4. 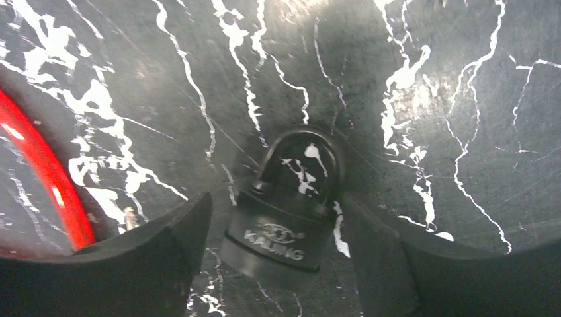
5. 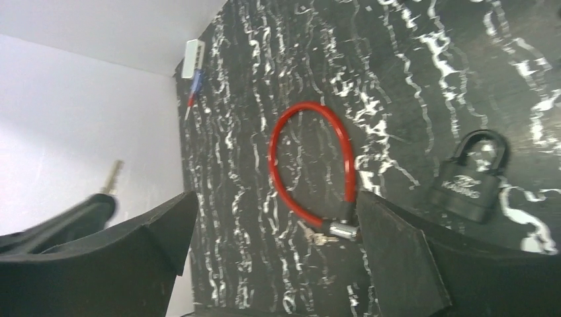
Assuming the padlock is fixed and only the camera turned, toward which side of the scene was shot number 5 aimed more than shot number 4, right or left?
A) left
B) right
A) left
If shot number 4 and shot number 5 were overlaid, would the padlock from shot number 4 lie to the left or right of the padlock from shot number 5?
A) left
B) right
A) left
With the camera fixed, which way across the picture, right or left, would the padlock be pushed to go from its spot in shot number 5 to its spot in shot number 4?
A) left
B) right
A) left
